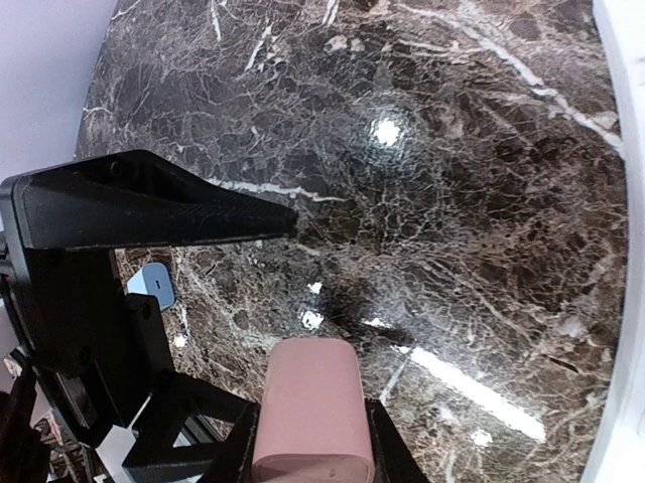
**Question:** Please report the distance between the lens and pixel (228,141). Reply in plain English.
**Answer:** Looking through the camera, pixel (228,141) is about 0.247 metres away.

**Question:** Depth-wise, which is further back, pixel (92,280) or pixel (336,58)? Reply in plain English.
**Answer:** Of pixel (92,280) and pixel (336,58), the one farther from the camera is pixel (336,58).

**Question:** Compute the norm of the vector from pixel (92,280) to pixel (336,58). Reply in plain English.
**Answer:** In the real scene, pixel (92,280) and pixel (336,58) are separated by 0.178 metres, point to point.

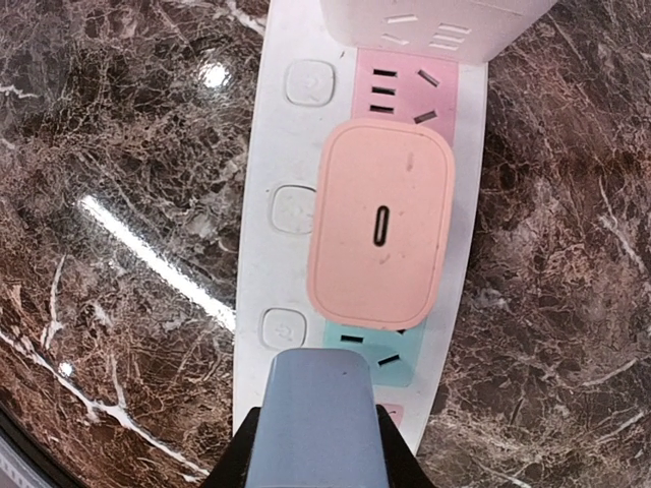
**Question:** Please report the distance between the lens and pixel (245,382). Reply in plain English.
**Answer:** Looking through the camera, pixel (245,382) is about 0.124 metres away.

**Question:** Depth-wise, which is further back, pixel (290,328) or pixel (519,384)? Reply in plain English.
**Answer:** Of pixel (290,328) and pixel (519,384), the one farther from the camera is pixel (519,384).

**Question:** Compute the norm of the vector from pixel (391,392) to pixel (200,331). Reply in plain English.
**Answer:** In the real scene, pixel (391,392) and pixel (200,331) are separated by 0.091 metres, point to point.

